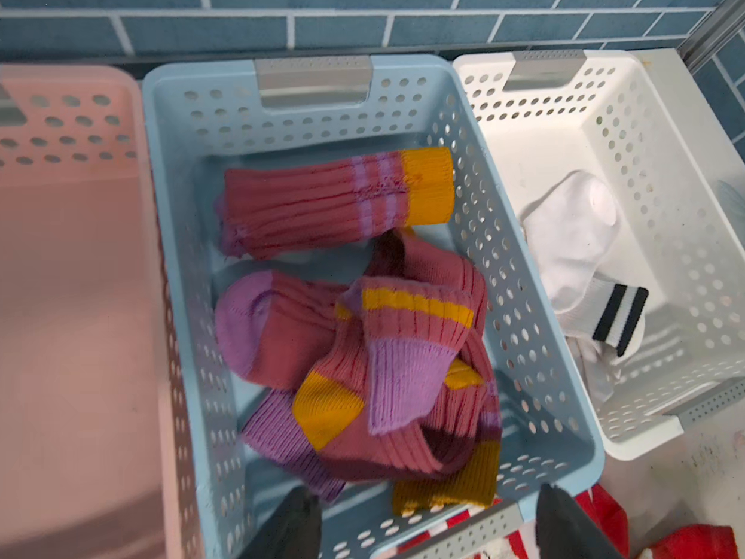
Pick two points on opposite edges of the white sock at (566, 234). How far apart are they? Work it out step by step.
True size ~ 7.8 cm
Edges: (537, 205), (597, 265)
Size in the image = sqrt((597 - 537)**2 + (265 - 205)**2) = 85 px
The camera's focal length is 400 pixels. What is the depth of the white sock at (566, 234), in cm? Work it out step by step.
Depth = focal length * true size / size in the image = 400 * 7.8 / 85 = 36.7 cm
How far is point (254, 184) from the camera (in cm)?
27.0
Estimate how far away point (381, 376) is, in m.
0.191
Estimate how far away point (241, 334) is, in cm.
27.1
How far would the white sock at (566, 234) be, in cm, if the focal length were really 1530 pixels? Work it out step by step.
Depth = focal length * true size / size in the image = 1530 * 7.8 / 85 = 140.4 cm
